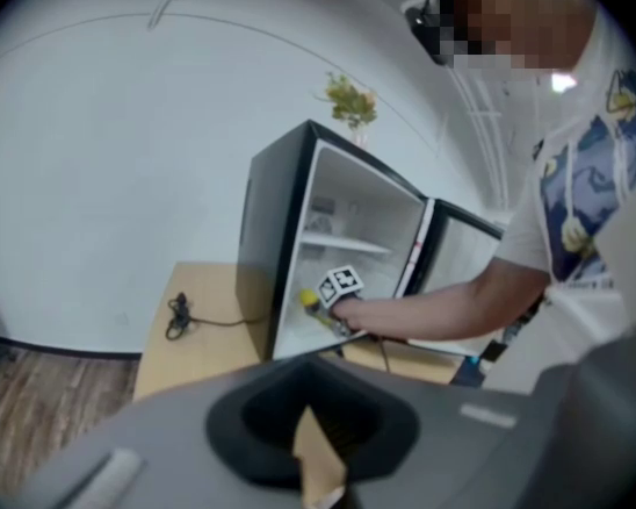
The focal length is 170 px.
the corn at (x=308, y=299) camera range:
0.534 meters
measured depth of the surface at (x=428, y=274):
0.454 meters
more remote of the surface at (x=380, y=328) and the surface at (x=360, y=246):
The surface at (x=360, y=246)
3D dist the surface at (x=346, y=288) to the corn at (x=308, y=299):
0.179 meters
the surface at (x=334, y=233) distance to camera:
0.574 meters
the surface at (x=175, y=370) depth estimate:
0.256 meters
